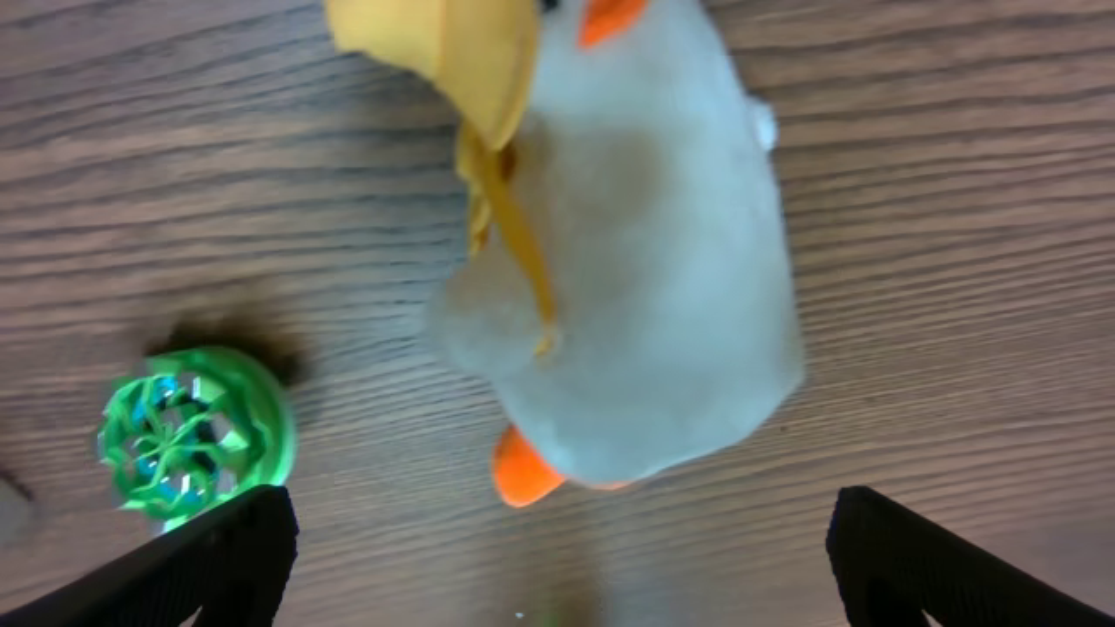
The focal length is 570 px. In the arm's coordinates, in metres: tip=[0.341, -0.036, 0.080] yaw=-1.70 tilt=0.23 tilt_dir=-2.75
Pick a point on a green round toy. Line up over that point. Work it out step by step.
Green round toy: at (195, 436)
Going straight down, the gripper lands at: (541, 435)
Offset right in the picture ≈ -0.094 m
Offset up in the picture ≈ -0.037 m
Picture right, in the arm's axes = (cos(yaw), sin(yaw)) = (cos(-1.70), sin(-1.70)) = (-0.129, -0.992)
Picture up, in the arm's axes = (-sin(yaw), cos(yaw)) = (0.992, -0.129)
Move = offset right × picture right + offset up × picture up = -0.094 × (-0.129, -0.992) + (-0.037) × (0.992, -0.129) = (-0.025, 0.098) m
Goal = tip + move = (0.341, -0.036) + (-0.025, 0.098) = (0.316, 0.062) m
Length of the move = √((-0.025)² + 0.098²) = 0.101 m
Lined up already (within 0.02 m)? 0.101 ≥ 0.02, so no
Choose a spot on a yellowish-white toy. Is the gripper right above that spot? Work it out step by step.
Yellowish-white toy: at (614, 310)
Going straight down, the gripper lands at: (541, 435)
Offset right in the picture ≈ 0.014 m
Offset up in the picture ≈ 0.025 m
Picture right, in the arm's axes = (cos(yaw), sin(yaw)) = (cos(-1.70), sin(-1.70)) = (-0.129, -0.992)
Picture up, in the arm's axes = (-sin(yaw), cos(yaw)) = (0.992, -0.129)
Move = offset right × picture right + offset up × picture up = 0.014 × (-0.129, -0.992) + 0.025 × (0.992, -0.129) = (0.023, -0.017) m
Goal = tip + move = (0.341, -0.036) + (0.023, -0.017) = (0.364, -0.053) m
Length of the move = √(0.023² + (-0.017)²) = 0.029 m
Lined up (within 0.02 m)? 0.029 ≥ 0.02, so no
